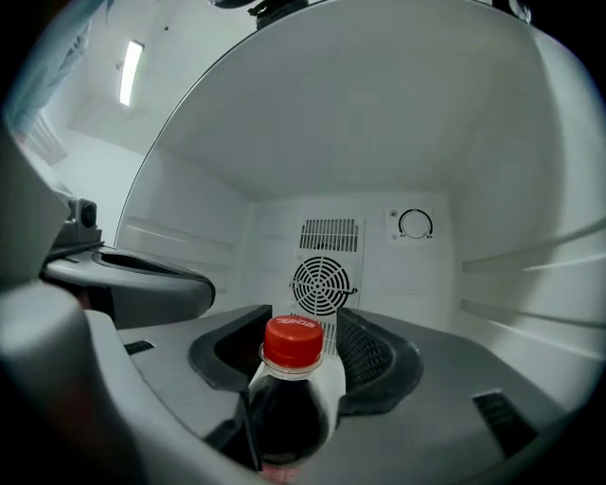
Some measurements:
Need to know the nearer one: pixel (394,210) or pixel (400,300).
Pixel (400,300).
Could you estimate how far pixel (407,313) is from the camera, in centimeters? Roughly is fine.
16 centimeters.
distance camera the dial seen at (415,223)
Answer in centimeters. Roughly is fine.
18 centimeters.
